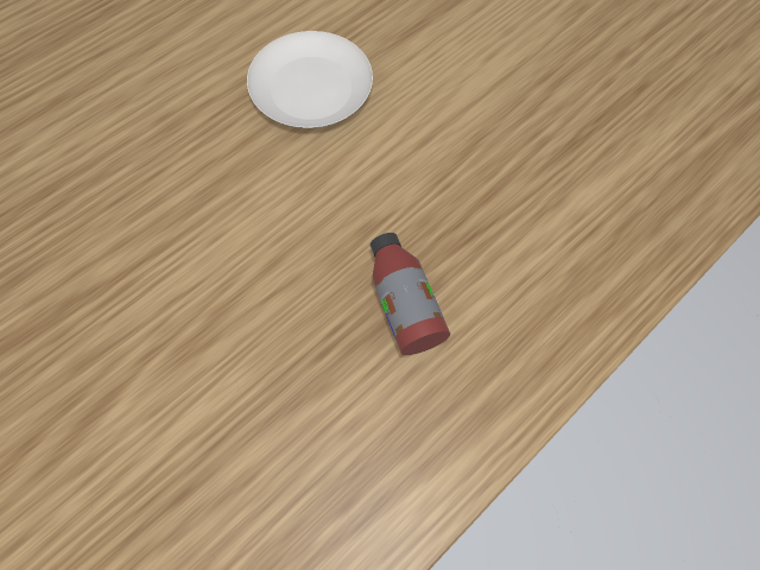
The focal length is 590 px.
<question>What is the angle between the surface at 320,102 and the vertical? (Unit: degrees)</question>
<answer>90</answer>
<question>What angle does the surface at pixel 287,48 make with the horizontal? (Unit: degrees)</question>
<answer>32</answer>
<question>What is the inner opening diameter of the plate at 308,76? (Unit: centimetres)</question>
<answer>15</answer>
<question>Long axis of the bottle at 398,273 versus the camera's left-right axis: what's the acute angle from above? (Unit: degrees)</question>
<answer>70</answer>
